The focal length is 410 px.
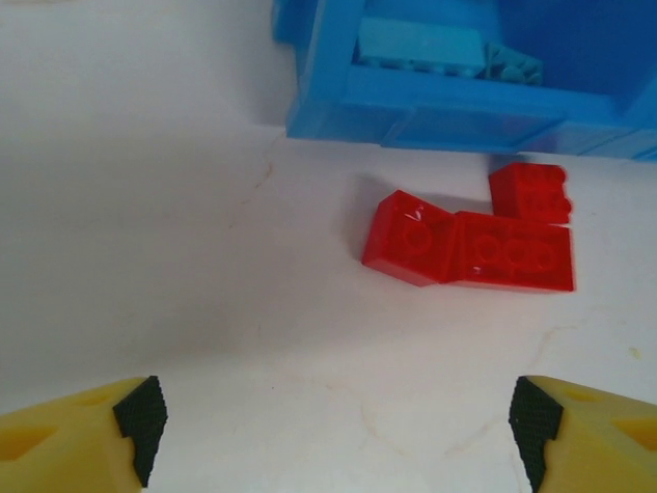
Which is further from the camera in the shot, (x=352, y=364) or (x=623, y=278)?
(x=623, y=278)

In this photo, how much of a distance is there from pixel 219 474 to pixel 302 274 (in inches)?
3.26

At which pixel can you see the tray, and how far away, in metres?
(453,114), 0.156 metres

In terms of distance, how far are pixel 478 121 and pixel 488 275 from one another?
6.6cm

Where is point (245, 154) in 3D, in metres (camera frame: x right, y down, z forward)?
(-0.036, -0.041, 0.179)

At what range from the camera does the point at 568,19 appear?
0.197m

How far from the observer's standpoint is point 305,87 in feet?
0.447

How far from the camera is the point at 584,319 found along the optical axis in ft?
0.721

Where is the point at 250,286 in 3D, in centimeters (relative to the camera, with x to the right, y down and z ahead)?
(-3.2, 1.7, 16.9)

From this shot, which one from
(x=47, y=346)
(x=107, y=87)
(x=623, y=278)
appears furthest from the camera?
(x=623, y=278)

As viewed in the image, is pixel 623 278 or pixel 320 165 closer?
pixel 320 165

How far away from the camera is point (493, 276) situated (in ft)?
0.598

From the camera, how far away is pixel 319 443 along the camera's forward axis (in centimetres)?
16.5

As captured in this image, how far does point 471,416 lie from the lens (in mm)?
188

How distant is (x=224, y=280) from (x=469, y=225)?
10.9 centimetres

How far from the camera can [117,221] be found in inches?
6.22

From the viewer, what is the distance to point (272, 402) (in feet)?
0.533

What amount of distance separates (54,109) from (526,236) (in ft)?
0.688
